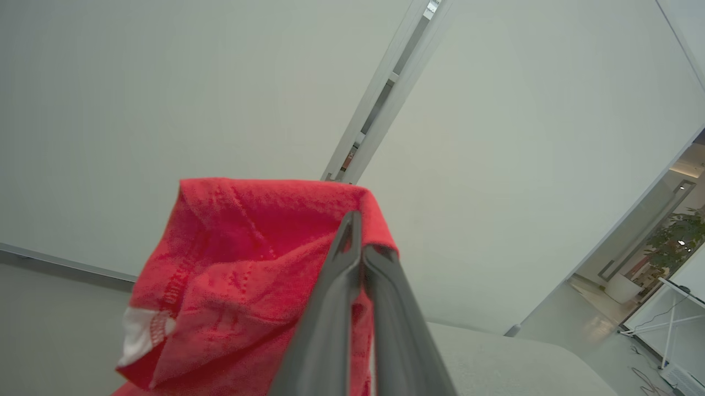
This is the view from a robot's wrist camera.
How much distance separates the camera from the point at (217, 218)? about 122 millimeters
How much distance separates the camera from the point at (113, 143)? about 496 millimeters
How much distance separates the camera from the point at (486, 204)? about 768 millimeters
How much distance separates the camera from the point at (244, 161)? about 570 millimeters
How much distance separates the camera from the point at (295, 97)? about 535 millimeters
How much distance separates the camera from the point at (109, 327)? about 550 millimeters
